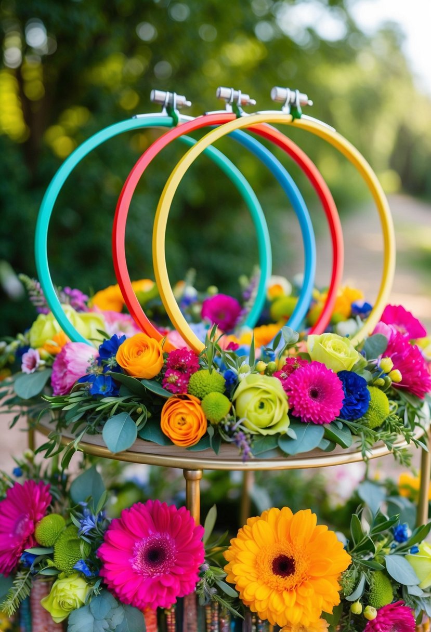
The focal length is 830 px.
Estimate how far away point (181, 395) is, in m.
0.660
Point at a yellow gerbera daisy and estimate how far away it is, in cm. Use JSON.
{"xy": [286, 567], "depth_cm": 65.9}
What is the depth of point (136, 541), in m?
0.667
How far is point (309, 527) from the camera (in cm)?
66.8
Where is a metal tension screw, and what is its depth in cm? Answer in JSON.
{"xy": [289, 98], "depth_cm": 74.2}
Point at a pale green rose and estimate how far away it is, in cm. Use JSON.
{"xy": [76, 319], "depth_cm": 77.0}
